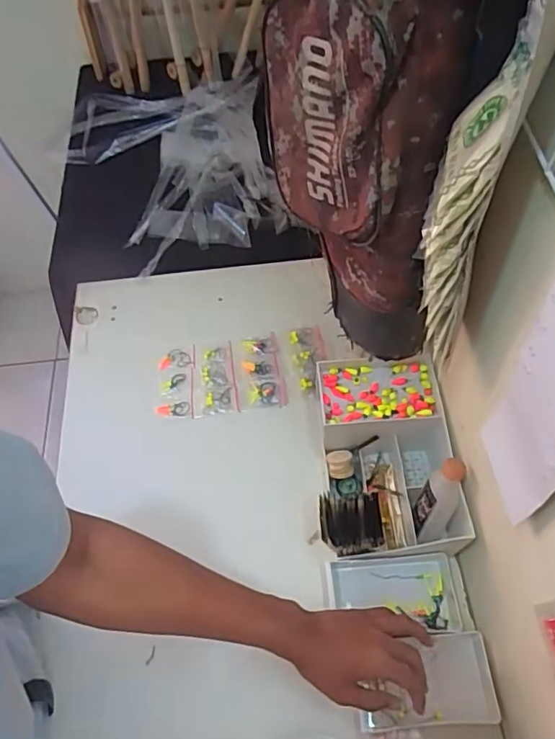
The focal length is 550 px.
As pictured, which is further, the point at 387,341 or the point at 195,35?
the point at 195,35

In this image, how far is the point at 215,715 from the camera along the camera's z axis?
0.60m

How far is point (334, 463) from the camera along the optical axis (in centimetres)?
68.2

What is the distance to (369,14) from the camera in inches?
14.73

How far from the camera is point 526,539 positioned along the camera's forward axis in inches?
18.57

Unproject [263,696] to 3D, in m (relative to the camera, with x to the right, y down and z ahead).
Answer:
(-0.016, 0.362, 0.607)

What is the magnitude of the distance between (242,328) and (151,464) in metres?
0.24

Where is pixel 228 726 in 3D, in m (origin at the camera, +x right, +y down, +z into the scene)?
(-0.053, 0.390, 0.599)

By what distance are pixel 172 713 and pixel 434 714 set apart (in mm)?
283

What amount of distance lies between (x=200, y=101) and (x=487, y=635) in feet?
3.19

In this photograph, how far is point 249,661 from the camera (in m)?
0.62

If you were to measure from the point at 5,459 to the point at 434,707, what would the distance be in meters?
0.50

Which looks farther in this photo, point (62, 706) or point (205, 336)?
point (205, 336)

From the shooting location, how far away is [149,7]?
3.351ft

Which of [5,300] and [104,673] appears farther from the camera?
[5,300]

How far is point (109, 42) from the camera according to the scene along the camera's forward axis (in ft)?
3.50

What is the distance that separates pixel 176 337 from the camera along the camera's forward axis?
32.90 inches

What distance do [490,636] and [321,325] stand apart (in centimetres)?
44.1

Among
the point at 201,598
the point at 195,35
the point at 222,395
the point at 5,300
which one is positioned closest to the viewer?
the point at 201,598

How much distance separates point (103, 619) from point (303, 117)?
45.0 centimetres

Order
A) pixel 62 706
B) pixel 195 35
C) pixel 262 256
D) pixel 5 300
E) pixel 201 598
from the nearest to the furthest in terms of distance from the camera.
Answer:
pixel 201 598, pixel 62 706, pixel 262 256, pixel 195 35, pixel 5 300

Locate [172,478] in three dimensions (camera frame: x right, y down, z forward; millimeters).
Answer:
(-143, 149, 748)

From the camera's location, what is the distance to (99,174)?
1006 millimetres
